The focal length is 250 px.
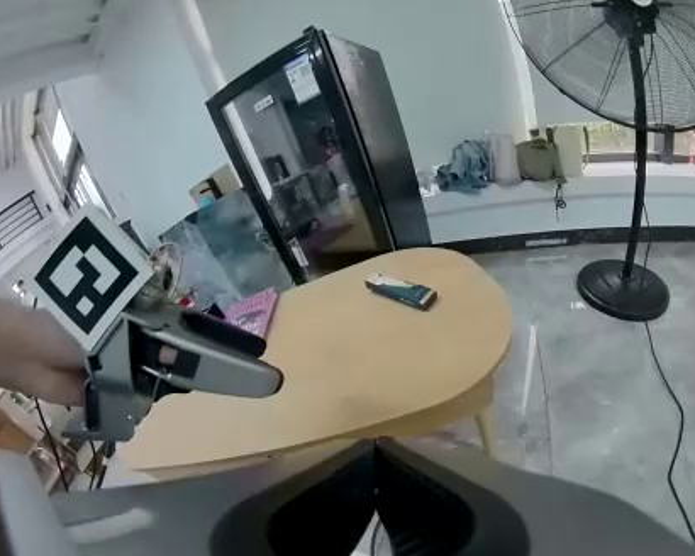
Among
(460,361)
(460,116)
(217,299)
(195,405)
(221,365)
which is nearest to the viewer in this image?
(221,365)

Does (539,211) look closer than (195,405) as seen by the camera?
No

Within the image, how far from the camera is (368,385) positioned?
35.7cm

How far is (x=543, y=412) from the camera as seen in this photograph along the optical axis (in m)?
0.548

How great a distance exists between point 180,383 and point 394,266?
0.555 metres

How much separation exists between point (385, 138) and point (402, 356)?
66.3 centimetres

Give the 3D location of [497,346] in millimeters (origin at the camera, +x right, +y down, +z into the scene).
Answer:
(215, 95, 322)

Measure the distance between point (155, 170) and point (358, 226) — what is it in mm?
2342

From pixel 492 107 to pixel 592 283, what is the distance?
3.367 feet

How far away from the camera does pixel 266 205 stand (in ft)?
2.589

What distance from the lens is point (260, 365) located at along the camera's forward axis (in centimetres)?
17.7

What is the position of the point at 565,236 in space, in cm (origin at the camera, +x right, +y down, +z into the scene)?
(116.3, -26.2, 111.8)

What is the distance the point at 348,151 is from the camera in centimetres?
62.9

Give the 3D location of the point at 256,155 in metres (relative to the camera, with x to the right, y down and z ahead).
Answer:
(-0.266, -0.361, 0.717)

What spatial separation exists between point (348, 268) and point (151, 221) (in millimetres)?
2801

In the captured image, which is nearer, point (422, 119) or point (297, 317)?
point (297, 317)

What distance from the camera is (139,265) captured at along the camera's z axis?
0.139 metres

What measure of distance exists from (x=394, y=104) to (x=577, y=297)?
41.27 inches

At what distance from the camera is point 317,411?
1.151 ft

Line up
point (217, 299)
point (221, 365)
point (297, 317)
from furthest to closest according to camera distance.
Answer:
1. point (217, 299)
2. point (297, 317)
3. point (221, 365)

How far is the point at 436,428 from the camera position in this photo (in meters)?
0.360

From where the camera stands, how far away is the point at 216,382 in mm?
162

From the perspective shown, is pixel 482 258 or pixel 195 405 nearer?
pixel 195 405
